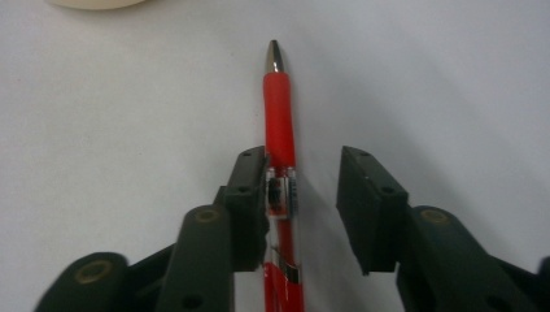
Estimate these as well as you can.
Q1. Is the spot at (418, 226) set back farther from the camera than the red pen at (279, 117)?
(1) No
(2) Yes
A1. 1

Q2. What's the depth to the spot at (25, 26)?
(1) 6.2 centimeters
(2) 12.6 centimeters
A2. 2

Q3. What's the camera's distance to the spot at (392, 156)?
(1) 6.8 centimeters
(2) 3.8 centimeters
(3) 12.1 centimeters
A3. 3

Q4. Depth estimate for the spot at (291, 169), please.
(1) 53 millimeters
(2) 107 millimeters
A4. 2

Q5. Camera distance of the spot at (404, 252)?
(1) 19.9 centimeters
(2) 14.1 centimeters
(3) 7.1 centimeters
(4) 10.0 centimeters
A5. 3

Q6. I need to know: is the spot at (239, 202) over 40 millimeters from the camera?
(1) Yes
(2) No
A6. 1

